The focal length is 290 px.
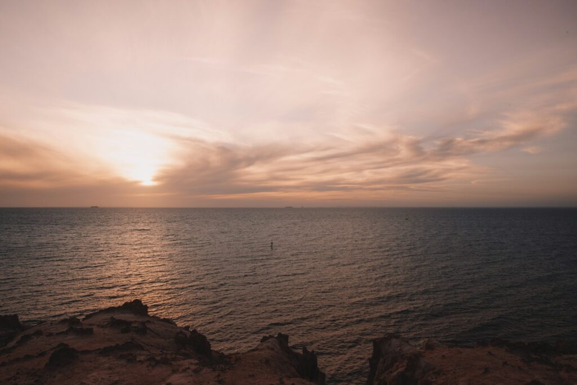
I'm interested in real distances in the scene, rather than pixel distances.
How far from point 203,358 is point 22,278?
50.1 meters

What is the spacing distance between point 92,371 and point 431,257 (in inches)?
2851

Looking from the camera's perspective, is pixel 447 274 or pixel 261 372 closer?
pixel 261 372

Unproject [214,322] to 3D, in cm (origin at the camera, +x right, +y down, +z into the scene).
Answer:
(-928, 1623, 3634)

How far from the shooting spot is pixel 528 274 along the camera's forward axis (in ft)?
186

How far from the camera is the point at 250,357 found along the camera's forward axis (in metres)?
21.4

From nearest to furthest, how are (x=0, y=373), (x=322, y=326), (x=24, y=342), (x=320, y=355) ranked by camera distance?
1. (x=0, y=373)
2. (x=24, y=342)
3. (x=320, y=355)
4. (x=322, y=326)

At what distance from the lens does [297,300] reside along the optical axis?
4331 cm

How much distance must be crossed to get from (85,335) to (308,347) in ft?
67.0

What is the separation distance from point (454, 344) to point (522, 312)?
16.4 meters

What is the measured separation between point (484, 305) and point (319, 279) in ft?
83.6

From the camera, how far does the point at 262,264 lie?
66.1 meters

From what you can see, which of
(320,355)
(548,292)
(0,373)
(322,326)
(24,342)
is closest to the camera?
(0,373)

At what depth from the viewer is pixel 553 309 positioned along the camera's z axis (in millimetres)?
39844

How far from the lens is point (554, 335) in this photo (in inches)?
1289

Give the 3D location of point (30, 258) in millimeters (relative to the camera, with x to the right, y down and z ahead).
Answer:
(-60170, 15388, 67750)

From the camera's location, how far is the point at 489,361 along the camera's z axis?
18750 millimetres

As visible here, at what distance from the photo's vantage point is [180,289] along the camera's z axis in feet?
158

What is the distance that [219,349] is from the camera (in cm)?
3036

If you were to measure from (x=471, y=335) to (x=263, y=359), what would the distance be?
25.5 m

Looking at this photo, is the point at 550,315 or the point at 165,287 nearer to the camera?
the point at 550,315

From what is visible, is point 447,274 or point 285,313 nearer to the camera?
point 285,313

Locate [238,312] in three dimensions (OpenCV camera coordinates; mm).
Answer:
(-6738, 16140, 39219)
